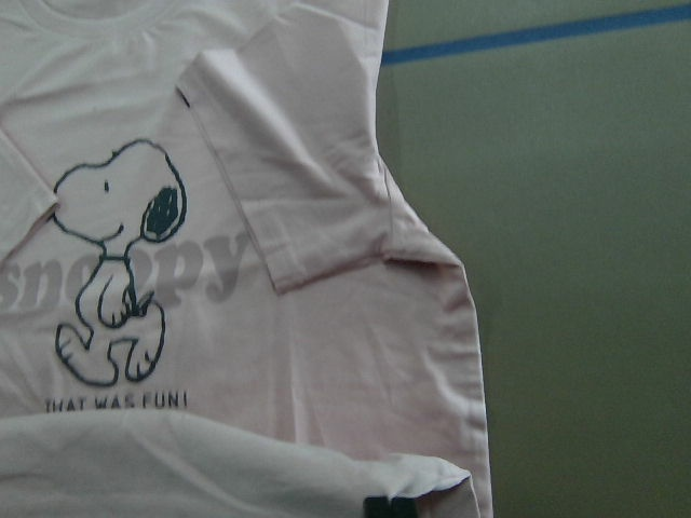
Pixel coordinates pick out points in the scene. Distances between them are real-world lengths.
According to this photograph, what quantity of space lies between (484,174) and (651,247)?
0.10m

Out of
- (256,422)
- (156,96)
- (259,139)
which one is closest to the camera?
(256,422)

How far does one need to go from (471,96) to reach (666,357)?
0.19m

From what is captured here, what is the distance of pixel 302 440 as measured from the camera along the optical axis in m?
0.30

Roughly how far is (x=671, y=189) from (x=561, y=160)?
2.41 inches

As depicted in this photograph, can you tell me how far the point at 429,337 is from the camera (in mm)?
295

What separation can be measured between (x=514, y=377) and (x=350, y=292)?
108 mm

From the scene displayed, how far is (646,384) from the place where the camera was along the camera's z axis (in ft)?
0.89

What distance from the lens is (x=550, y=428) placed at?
0.915 feet

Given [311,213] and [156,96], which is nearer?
[311,213]

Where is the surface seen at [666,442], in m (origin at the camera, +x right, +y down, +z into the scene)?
(0.171, 0.099, 0.266)

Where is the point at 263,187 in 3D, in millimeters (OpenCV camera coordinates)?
(-55, -47, 332)

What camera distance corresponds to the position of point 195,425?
242 mm

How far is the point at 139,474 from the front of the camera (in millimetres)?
244

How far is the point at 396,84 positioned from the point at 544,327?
0.589 feet

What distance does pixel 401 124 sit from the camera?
32.5cm

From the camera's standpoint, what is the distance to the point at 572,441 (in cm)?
27.5

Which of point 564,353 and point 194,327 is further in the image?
point 194,327

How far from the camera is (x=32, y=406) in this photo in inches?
13.27

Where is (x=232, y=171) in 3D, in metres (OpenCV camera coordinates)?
(-0.078, -0.059, 0.341)

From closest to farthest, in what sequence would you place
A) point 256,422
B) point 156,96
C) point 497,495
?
point 497,495
point 256,422
point 156,96

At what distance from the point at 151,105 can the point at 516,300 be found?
29.1 centimetres

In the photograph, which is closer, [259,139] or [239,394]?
[239,394]
